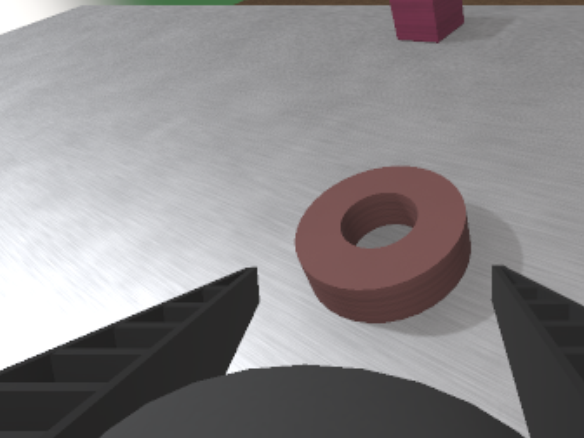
**What's the straight distance from point x=423, y=58 over to the cube at x=426, y=7?**
approximately 42 millimeters

**What's the straight distance from point x=499, y=58 over to point x=346, y=132?**
approximately 128 millimeters

**What's the straight distance from point x=405, y=44 over to point x=4, y=225?**
approximately 305 millimeters

**What's the straight distance from point x=402, y=278 over to point x=136, y=84?**
approximately 404 millimeters

**How much distance separates the camera from the cube at x=426, y=7?**
approximately 321 millimeters

**What's the depth of point x=346, y=132 in this frame?**
approximately 274 millimeters

